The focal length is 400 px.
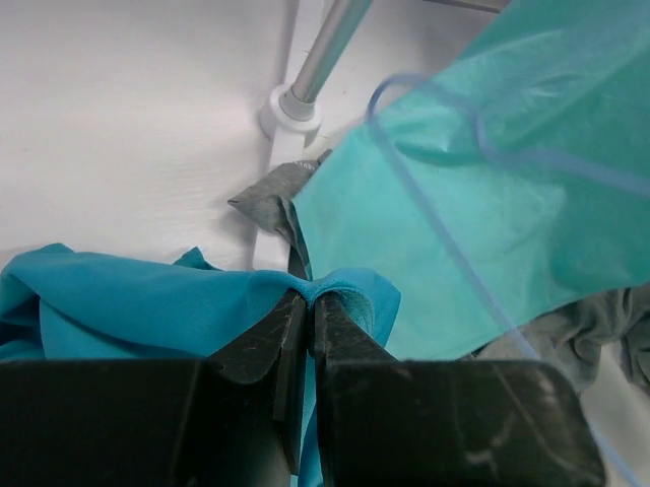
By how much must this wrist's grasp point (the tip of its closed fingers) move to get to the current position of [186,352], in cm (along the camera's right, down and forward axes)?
(-5.8, 3.0, 2.8)

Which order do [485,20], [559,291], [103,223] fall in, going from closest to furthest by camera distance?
[103,223] → [559,291] → [485,20]

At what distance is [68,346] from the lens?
8.02 inches

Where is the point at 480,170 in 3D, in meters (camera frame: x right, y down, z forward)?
(0.161, -0.083, 0.418)

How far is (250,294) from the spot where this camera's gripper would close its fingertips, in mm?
26

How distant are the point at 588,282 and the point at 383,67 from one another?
1.121 ft

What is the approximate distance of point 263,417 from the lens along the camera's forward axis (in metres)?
0.055

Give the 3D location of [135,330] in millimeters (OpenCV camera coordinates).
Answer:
(-89, 38, 184)

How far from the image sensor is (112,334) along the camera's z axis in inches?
7.60

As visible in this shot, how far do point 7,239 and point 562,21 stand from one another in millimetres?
523

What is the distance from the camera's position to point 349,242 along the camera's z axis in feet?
1.096

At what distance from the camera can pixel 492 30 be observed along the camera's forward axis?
17.66 inches

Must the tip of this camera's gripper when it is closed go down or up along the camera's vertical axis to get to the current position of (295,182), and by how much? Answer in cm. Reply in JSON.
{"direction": "up", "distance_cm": 7.2}

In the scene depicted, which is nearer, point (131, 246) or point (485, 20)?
point (131, 246)

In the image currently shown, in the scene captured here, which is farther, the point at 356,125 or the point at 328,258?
the point at 356,125

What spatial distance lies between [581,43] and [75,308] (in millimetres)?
464

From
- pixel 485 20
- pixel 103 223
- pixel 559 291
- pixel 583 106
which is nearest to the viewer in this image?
pixel 103 223

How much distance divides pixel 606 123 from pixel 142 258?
1.382 feet

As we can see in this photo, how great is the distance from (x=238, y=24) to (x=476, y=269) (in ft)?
1.189

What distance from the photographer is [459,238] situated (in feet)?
1.300

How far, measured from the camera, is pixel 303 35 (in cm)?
43.6

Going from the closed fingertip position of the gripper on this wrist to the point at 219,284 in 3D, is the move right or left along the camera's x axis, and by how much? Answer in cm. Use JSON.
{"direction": "left", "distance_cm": 3.9}

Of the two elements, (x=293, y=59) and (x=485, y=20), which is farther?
(x=485, y=20)

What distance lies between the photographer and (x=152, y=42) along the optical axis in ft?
1.233

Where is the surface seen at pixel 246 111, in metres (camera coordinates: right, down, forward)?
(-0.079, -0.135, 0.386)

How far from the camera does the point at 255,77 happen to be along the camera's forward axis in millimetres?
409

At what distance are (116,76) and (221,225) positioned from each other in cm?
16.6
